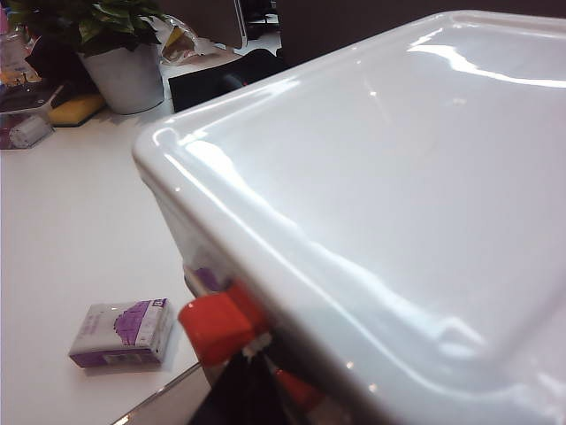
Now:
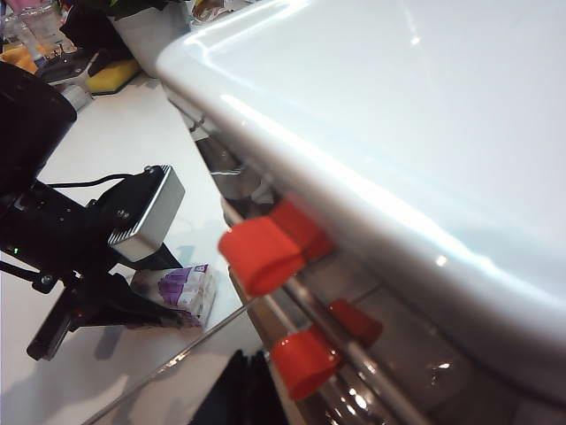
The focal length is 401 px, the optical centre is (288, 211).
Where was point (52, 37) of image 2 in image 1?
[16, 65]
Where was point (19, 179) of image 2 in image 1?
moved
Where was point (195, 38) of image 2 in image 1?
[170, 124]
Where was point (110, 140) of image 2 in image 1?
[69, 174]
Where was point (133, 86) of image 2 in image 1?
[96, 120]
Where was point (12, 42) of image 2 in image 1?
out of view
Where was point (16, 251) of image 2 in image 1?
moved
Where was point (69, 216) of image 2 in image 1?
moved
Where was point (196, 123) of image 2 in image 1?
[166, 205]
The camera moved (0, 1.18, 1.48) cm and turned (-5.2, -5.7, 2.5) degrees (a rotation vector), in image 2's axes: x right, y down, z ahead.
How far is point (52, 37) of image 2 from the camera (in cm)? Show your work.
In image 1: (16, 65)
Lens distortion: small
Corrected for the turn = (16, 65) rotated by (5.2, 5.7, -2.5) degrees = (56, 44)
Shift in y = 44 − 37 = 7 px, too small to triangulate
Depth ≈ 111.7 cm
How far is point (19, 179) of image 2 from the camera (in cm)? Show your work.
In image 1: it moved, so can't triangulate
Depth ≈ 27.0 cm
